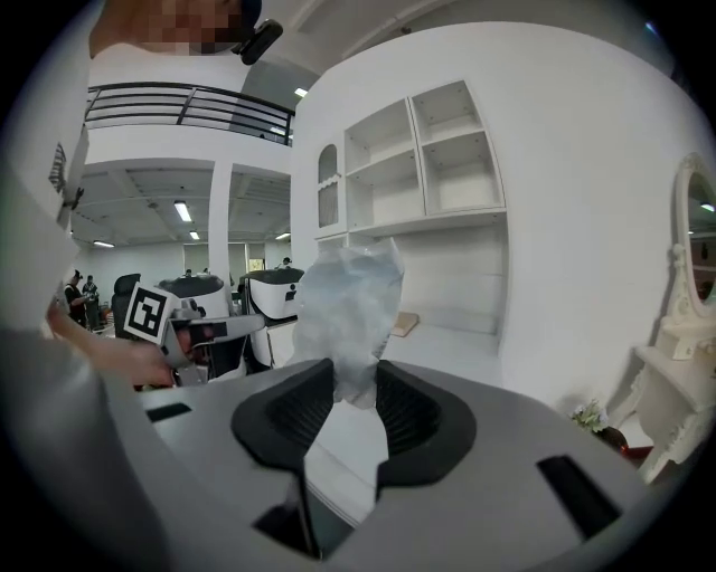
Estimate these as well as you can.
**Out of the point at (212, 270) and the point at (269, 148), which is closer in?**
the point at (212, 270)

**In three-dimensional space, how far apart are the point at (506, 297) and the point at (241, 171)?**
around 278.2 centimeters

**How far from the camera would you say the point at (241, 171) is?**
around 170.1 centimeters

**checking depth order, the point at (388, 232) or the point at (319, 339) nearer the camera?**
the point at (319, 339)

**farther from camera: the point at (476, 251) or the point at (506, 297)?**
the point at (476, 251)

